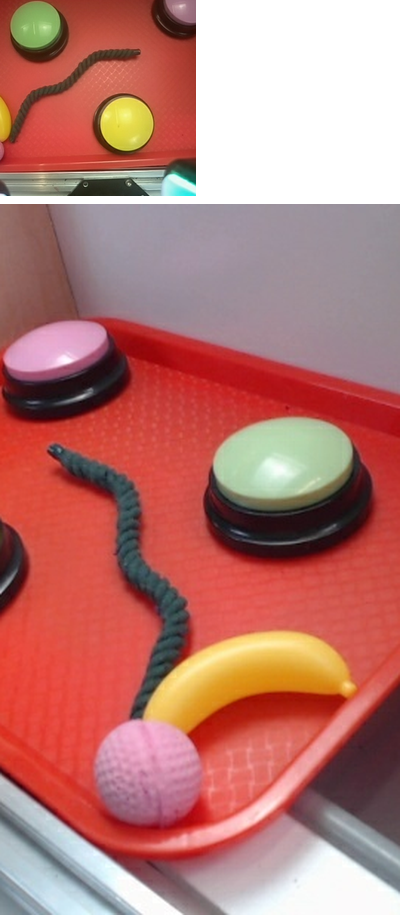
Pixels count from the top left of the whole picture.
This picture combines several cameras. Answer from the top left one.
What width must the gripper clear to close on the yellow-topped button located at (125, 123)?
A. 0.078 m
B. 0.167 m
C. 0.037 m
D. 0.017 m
A
